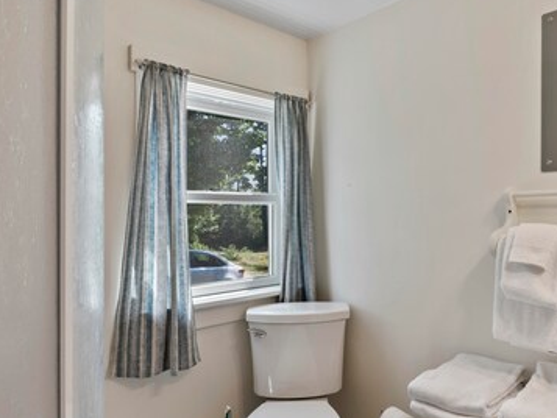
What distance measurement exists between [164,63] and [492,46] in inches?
49.4

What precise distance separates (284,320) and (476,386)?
831mm

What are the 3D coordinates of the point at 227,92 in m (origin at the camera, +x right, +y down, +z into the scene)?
(-0.21, -0.52, 1.99)

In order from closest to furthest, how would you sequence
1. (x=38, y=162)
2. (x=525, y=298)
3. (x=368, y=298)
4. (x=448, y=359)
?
(x=38, y=162)
(x=525, y=298)
(x=448, y=359)
(x=368, y=298)

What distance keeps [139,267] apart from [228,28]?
1.11 meters

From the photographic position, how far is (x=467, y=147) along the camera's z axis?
4.91 feet

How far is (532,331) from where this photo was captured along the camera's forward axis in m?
1.15

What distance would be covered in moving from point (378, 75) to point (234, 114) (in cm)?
70

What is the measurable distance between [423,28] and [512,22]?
1.20 feet

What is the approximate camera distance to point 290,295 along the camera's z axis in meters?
2.04

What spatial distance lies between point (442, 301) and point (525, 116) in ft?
2.44

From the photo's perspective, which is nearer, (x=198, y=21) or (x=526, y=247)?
(x=526, y=247)

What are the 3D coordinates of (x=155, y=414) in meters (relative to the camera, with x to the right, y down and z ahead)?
(-0.48, 0.82, 1.77)

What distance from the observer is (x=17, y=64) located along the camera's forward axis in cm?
70

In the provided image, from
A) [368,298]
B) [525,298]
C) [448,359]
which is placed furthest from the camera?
[368,298]

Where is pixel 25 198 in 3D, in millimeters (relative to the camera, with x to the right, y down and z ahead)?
(-372, -14, 708)

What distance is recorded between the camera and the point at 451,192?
1544mm

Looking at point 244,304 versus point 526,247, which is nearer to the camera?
point 526,247

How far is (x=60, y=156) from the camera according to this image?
2.49 feet

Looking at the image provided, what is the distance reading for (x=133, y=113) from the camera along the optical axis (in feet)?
5.73

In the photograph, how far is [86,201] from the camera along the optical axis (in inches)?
34.8

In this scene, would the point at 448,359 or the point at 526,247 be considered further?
the point at 448,359

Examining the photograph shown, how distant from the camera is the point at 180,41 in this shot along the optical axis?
185 centimetres
